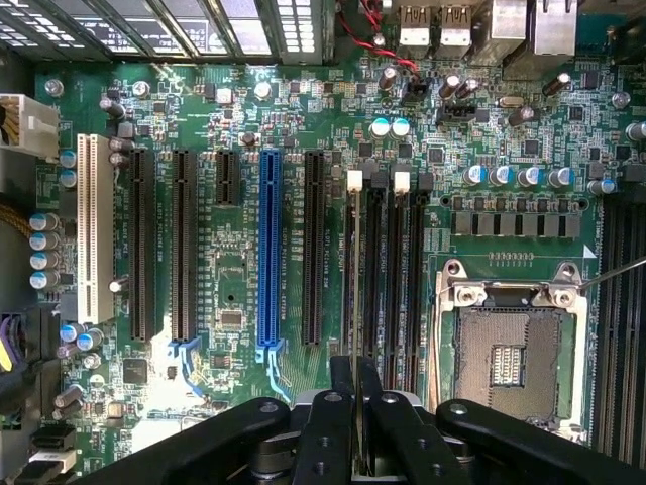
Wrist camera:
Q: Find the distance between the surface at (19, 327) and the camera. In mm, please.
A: 168
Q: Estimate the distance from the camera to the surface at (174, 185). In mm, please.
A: 182
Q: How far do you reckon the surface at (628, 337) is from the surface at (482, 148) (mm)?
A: 115
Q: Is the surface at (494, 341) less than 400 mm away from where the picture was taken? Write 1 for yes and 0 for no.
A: 1
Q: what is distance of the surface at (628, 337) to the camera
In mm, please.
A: 188
